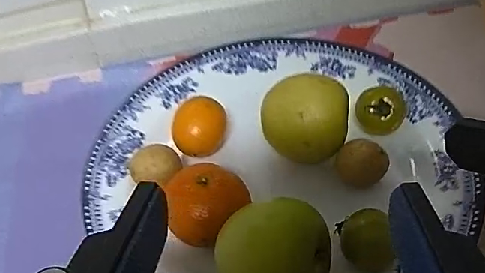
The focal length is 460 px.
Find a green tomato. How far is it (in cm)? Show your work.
Pixel: (380, 111)
Opposite edges: (372, 87), (388, 134)
Size in the image = sqrt((388 - 372)**2 + (134 - 87)**2) = 50 px
True size ~ 2.9 cm
Distance from the camera = focal length * true size / size in the image = 460 * 2.9 / 50 = 26.7 cm
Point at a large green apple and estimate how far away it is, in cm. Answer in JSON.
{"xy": [273, 252], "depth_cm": 16.6}
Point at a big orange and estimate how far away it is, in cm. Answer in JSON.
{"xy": [205, 202], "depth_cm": 20.0}
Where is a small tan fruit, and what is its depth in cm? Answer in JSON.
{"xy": [155, 164], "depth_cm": 22.7}
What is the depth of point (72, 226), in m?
0.222
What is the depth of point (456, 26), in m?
0.348
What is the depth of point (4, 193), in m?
0.237
